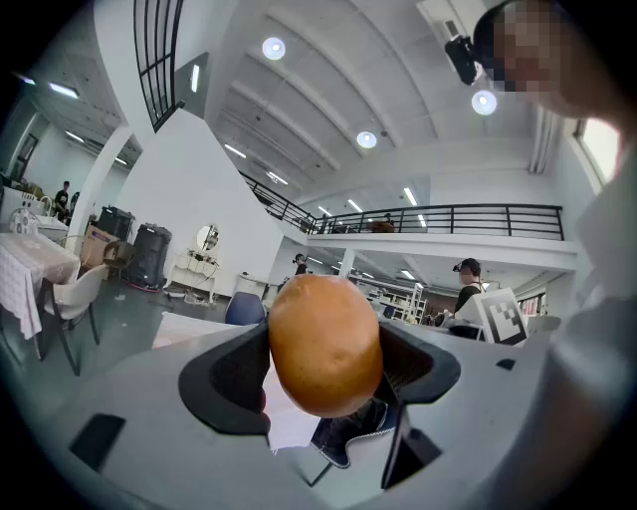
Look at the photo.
depth of the spot at column 459, row 219
Answer: It's roughly 2.51m from the lens.
Please determine how far apart the spot at column 459, row 219 and the spot at column 209, row 313 are.
Answer: My estimate is 5.13m.
Need depth of the spot at column 328, row 195 from the camera.
Answer: About 6.34m.
Give the 3D distance separating the spot at column 328, row 195 and the spot at column 257, row 159.
Answer: approx 3.93m
Does the spot at column 428, row 247 appear closer to the camera than the spot at column 209, row 313 in this picture? Answer yes or no.
Answer: No.
What is the true 3D distance from the spot at column 199, row 287 to the spot at column 428, row 247?
Answer: Looks like 4.77m.
What's the depth to the spot at column 257, row 159?
Answer: The camera is 6.21m from the spot at column 257, row 159.
farther from camera: the spot at column 363, row 191 or the spot at column 199, row 287?
Answer: That's the spot at column 363, row 191.
